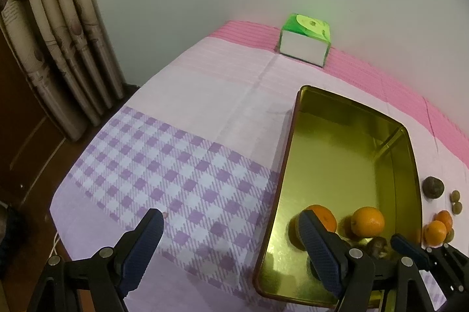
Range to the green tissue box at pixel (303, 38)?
It's 30.8 cm away.
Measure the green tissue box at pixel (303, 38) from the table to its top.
It stands 6.3 cm high.
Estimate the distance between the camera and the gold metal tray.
Close to 23.1 cm.
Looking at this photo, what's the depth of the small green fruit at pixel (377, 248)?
Approximately 13.4 cm.
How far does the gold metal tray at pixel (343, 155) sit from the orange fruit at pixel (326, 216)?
Somewhere around 10.9 cm.
